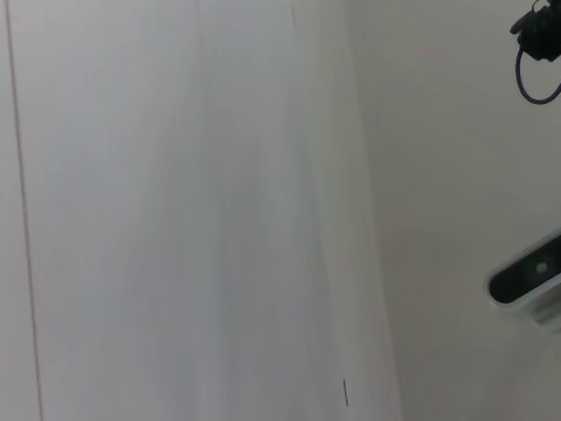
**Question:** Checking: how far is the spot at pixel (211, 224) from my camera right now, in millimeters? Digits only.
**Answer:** 910

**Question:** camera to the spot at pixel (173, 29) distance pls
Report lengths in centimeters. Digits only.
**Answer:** 90.7

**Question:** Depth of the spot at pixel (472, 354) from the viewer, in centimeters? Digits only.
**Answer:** 156.8

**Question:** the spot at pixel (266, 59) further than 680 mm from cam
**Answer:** yes

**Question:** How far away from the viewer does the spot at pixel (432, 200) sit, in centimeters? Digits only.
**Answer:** 162.4

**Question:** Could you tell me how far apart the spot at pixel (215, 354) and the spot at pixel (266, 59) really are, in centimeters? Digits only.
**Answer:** 49.3

